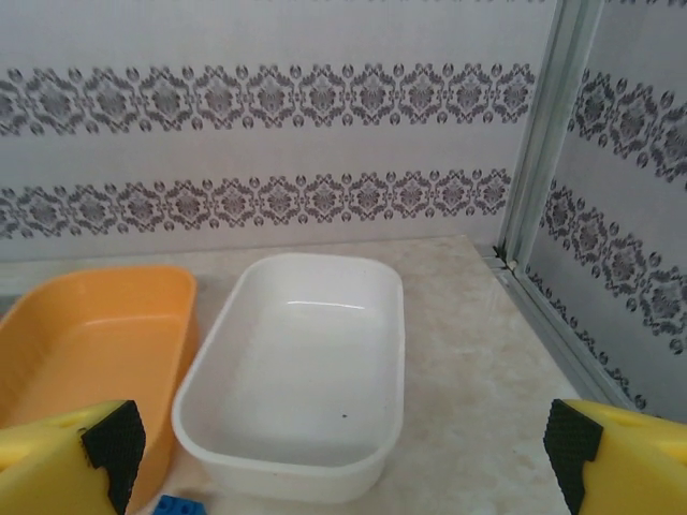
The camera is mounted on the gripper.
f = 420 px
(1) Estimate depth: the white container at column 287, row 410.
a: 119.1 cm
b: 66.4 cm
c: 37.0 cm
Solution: c
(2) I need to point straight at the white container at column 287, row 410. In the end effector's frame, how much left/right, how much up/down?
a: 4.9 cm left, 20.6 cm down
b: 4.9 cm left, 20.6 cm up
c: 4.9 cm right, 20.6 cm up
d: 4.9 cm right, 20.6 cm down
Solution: a
